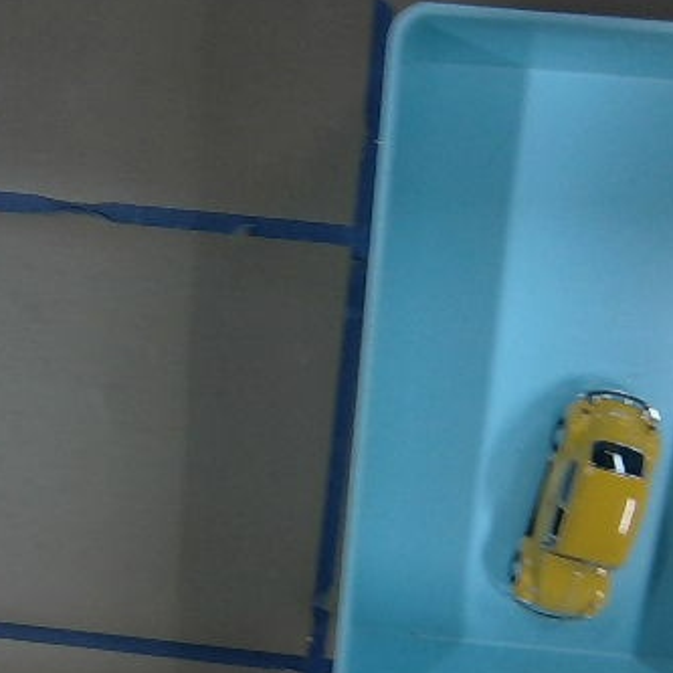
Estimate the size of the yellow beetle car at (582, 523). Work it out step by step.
True span ≈ 11.9 cm
Opposite edges: (553, 615), (625, 394)
Span in the image = √((625 - 553)² + (615 - 394)²) = 232 px
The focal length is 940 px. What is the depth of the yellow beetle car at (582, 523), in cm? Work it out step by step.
Distance = focal length × true span / span in the image = 940 × 11.9 / 232 = 48.2 cm
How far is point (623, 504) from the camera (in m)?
0.45
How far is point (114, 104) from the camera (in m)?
0.47
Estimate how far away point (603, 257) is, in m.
0.46
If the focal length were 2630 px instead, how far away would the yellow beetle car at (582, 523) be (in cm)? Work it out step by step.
Distance = focal length × true span / span in the image = 2630 × 11.9 / 232 = 134.9 cm
